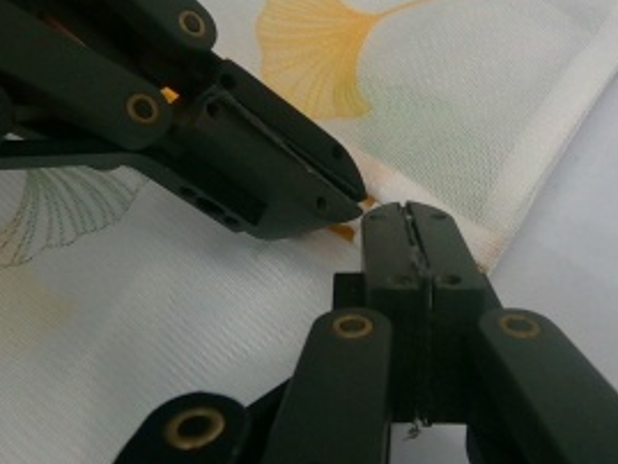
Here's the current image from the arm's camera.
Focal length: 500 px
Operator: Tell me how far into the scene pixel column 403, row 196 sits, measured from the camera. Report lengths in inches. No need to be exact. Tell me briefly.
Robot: Measured from the camera, pixel column 403, row 196 is 4 inches away.
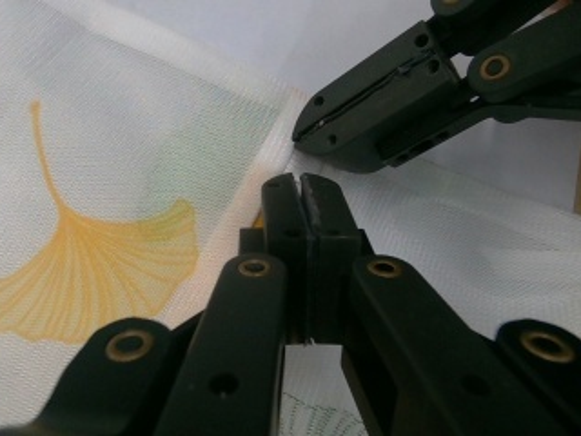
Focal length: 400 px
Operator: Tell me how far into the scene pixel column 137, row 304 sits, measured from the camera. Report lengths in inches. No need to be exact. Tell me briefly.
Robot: Measured from the camera, pixel column 137, row 304 is 4 inches away.
